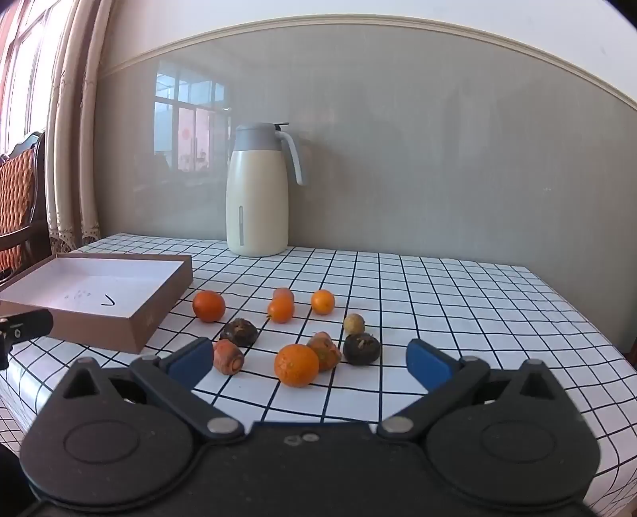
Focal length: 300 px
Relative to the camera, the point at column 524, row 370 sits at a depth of 0.072 m.
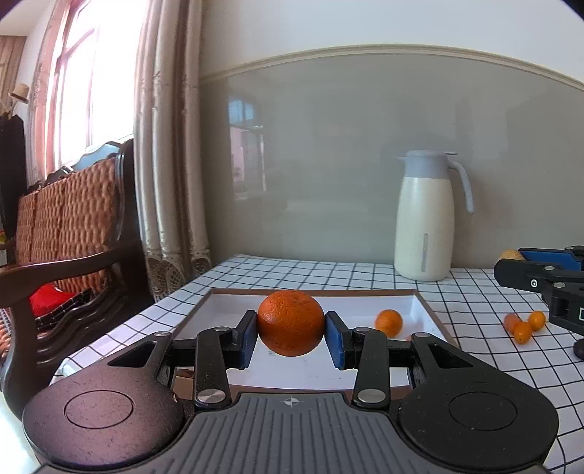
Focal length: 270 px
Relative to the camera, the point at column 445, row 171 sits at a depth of 0.482 m.
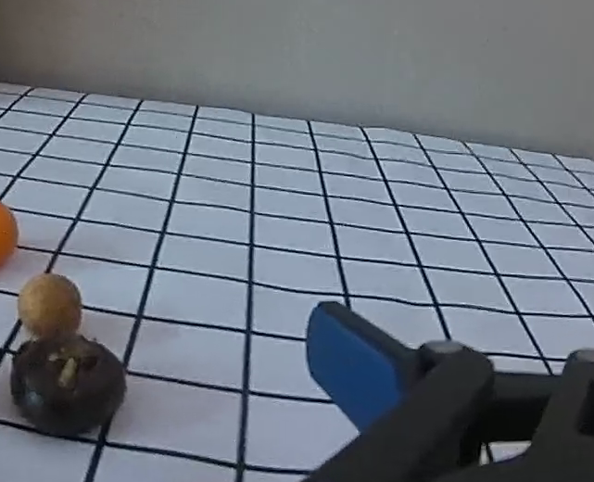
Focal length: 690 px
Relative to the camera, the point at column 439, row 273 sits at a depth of 0.381 m.
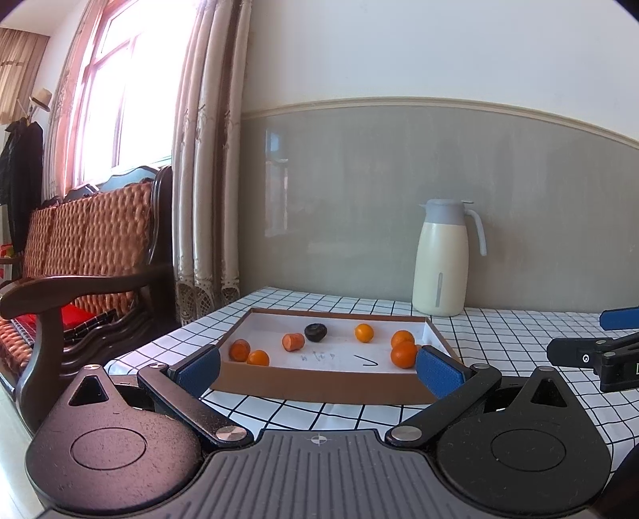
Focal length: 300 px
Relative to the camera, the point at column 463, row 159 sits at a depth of 0.689 m.
